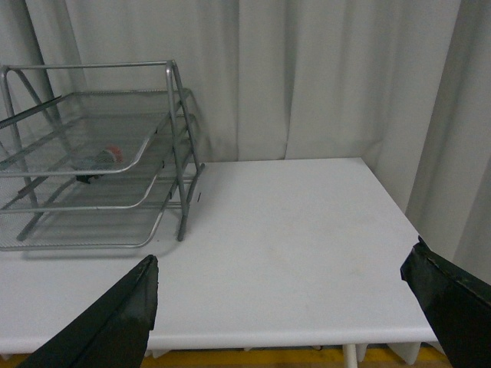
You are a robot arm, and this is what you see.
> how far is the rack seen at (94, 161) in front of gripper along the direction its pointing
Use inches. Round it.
13 inches
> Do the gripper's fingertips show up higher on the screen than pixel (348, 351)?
yes
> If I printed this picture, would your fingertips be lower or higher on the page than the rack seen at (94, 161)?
lower
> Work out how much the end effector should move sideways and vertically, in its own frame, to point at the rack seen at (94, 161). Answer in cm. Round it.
24 centimetres left, 12 centimetres down
